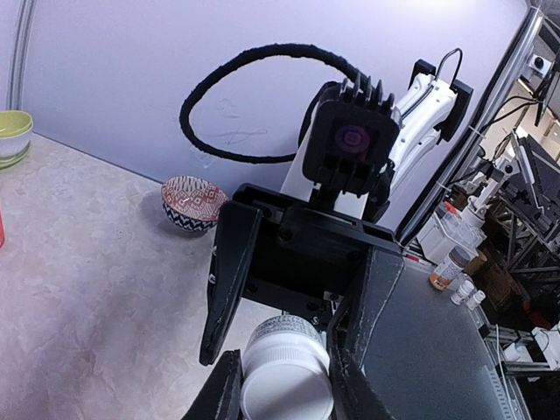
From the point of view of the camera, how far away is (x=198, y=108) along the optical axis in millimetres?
575

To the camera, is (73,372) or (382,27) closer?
(73,372)

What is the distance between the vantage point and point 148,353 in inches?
11.79

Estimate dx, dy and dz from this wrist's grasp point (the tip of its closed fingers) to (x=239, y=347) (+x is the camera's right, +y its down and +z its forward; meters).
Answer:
(-0.054, 0.122, 0.266)

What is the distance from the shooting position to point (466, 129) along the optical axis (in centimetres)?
56.7

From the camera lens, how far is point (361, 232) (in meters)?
0.165

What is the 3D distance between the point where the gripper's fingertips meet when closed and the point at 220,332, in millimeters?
38

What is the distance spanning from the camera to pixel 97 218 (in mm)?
424

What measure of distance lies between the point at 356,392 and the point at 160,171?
2.152ft

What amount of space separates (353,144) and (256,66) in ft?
1.569

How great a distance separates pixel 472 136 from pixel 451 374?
0.478 meters

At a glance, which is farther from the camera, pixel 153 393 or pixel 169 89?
pixel 169 89

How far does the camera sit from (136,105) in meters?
0.566

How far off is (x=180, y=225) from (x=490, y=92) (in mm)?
661

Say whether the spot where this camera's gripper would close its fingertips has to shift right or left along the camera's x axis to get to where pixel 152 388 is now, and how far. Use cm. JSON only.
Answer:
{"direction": "left", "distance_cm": 13.7}

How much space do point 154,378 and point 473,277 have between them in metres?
3.470

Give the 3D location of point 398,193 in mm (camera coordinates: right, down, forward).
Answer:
(266, -38, 668)

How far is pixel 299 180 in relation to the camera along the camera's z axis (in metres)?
0.181

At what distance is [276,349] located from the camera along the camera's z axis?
87 millimetres

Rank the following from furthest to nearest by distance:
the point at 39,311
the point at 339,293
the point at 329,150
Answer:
the point at 39,311 → the point at 339,293 → the point at 329,150

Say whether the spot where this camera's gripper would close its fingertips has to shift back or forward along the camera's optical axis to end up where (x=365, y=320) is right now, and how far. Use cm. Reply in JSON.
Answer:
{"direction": "forward", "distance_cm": 3.1}

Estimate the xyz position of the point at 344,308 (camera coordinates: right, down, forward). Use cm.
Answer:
(3.3, 5.1, 15.3)

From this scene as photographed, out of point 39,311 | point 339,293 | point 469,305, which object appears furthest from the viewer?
point 469,305

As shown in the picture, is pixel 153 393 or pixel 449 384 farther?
pixel 449 384

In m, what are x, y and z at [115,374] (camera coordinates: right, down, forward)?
(-0.175, 0.172, 0.262)

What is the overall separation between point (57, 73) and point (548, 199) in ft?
13.925

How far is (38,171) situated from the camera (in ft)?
1.418
